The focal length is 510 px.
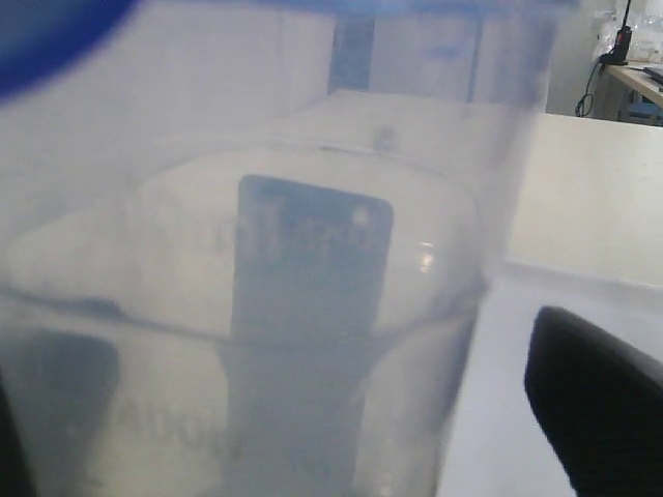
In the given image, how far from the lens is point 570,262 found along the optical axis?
0.342 meters

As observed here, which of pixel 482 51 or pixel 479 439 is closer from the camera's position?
pixel 479 439

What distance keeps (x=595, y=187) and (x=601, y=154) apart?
0.444 ft

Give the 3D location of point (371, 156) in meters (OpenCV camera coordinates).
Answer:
(0.045, -0.073, 0.543)

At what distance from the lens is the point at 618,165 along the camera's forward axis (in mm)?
559

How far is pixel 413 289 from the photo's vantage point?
0.297 metres

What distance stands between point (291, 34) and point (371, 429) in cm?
53.8

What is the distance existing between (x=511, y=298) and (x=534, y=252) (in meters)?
0.074

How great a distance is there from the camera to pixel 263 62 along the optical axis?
59.9 cm

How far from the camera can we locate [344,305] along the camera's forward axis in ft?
0.910

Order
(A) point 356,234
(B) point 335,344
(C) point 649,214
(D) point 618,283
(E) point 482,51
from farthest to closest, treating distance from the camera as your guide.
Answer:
(E) point 482,51 > (C) point 649,214 > (A) point 356,234 > (D) point 618,283 > (B) point 335,344

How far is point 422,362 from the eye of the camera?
239 millimetres

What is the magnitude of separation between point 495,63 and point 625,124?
225mm

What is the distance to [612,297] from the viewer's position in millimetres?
299

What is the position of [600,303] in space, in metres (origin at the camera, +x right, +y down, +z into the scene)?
(0.154, 0.045, 0.293)

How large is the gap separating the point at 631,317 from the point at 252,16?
1.554 ft

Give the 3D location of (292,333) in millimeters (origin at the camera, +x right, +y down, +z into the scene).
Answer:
(-18, 53, 251)

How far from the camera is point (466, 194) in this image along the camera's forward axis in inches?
17.91

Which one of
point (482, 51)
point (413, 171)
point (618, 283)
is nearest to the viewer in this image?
point (618, 283)

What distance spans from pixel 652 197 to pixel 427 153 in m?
0.215

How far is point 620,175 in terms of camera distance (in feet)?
1.729

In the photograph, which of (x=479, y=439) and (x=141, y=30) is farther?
(x=141, y=30)

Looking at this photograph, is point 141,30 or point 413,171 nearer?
point 141,30
